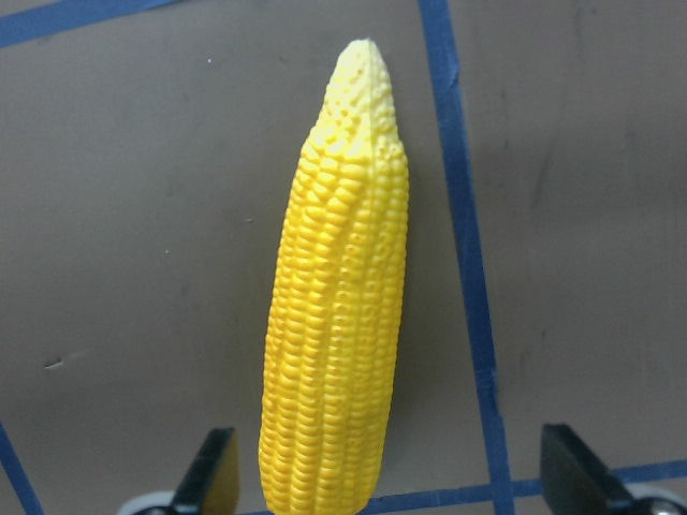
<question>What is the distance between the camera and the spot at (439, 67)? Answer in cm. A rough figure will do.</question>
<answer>approximately 18 centimeters</answer>
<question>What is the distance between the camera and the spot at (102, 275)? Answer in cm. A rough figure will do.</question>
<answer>approximately 22 centimeters</answer>
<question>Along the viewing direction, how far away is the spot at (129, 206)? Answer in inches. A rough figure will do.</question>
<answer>approximately 8 inches</answer>
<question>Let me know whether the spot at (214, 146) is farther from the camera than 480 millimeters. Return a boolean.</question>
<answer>false</answer>
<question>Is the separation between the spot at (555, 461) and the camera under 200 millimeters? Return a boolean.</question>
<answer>true</answer>
